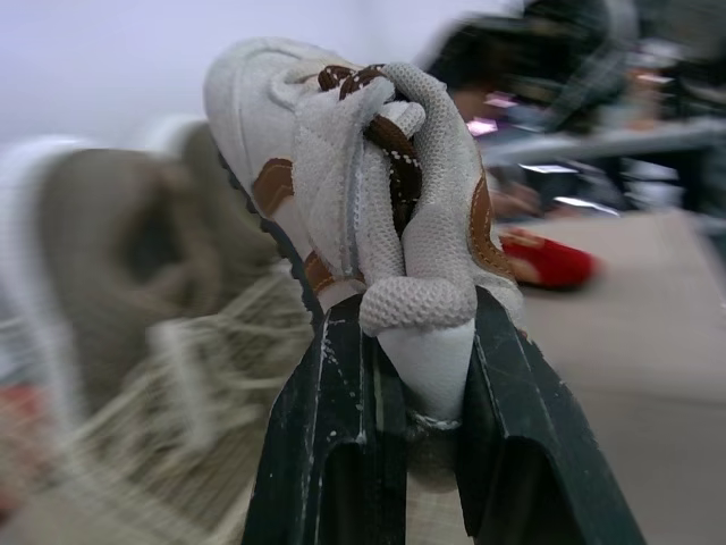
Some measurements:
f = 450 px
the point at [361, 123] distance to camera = 3.1 inches
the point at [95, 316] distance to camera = 9.1 inches
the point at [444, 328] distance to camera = 2.4 inches
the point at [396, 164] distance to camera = 3.1 inches
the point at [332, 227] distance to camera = 3.2 inches
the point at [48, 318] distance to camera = 9.1 inches
